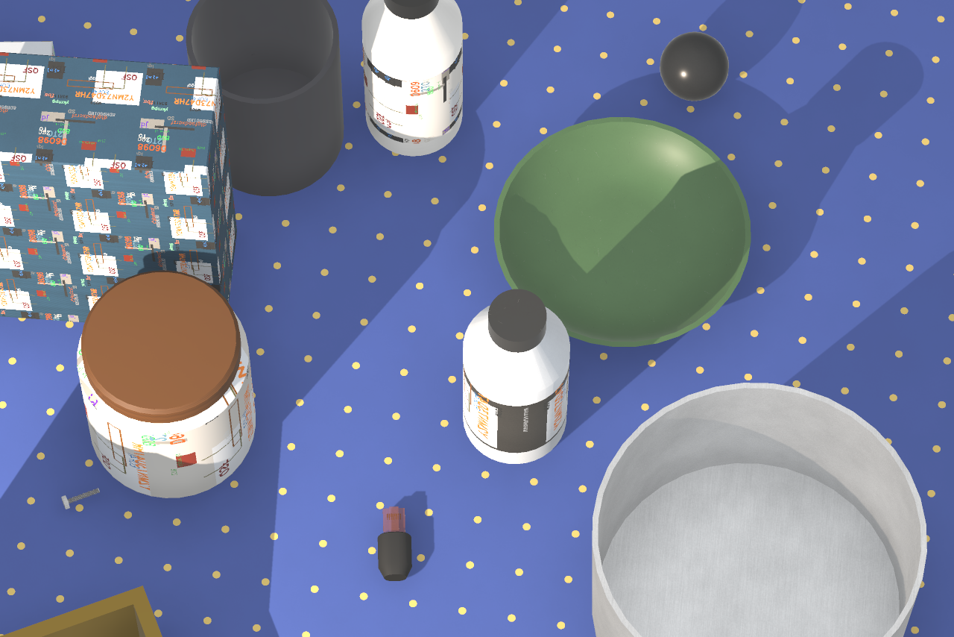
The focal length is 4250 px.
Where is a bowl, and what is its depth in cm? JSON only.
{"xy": [623, 230], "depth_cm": 233.1}
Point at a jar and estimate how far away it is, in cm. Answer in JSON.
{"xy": [167, 384], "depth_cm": 217.6}
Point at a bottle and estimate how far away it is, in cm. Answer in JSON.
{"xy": [515, 378], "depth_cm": 219.0}
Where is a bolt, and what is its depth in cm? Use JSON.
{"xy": [77, 497], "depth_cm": 226.1}
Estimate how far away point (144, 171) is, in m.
2.142
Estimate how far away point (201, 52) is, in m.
2.309
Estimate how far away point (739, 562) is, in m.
2.247
